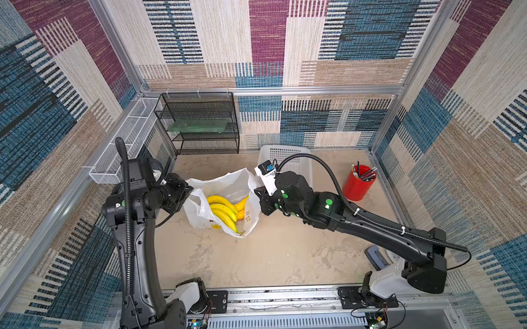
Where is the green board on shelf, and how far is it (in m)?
(200, 126), 0.963 m
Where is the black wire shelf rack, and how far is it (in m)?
(199, 113), 1.197 m
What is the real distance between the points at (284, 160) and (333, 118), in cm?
69.7
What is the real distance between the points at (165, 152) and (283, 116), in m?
0.699
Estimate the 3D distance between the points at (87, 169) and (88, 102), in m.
0.218
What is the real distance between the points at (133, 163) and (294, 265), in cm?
67.6
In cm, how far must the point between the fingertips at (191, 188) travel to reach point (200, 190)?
2.9
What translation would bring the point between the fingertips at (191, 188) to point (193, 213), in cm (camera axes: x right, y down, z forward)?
-0.2, 8.5, 2.3
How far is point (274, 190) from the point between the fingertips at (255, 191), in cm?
10.2
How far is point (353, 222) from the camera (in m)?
0.453
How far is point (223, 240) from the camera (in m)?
0.890
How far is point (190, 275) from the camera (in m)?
0.812
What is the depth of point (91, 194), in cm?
68.2
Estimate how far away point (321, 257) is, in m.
0.853
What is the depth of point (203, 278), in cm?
81.0
